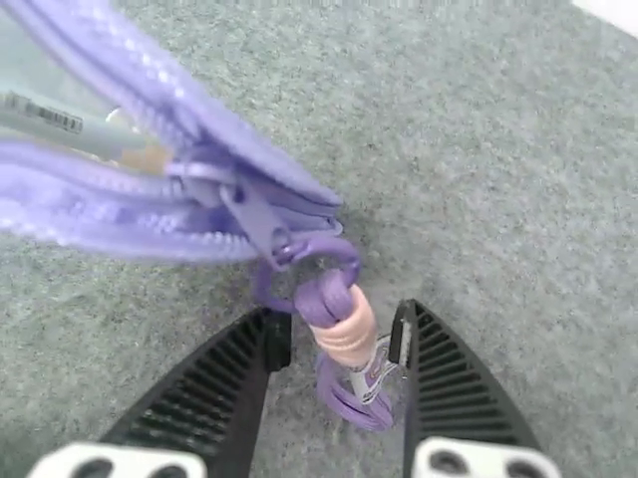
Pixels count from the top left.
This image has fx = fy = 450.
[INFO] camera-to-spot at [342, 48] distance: 12.7 inches
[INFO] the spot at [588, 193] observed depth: 10.9 inches
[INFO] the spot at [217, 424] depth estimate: 3.4 inches
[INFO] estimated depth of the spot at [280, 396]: 8.5 inches
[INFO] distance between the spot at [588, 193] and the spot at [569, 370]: 4.5 inches
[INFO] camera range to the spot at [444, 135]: 11.5 inches
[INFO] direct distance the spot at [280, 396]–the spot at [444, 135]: 7.5 inches
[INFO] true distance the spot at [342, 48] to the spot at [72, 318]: 9.6 inches
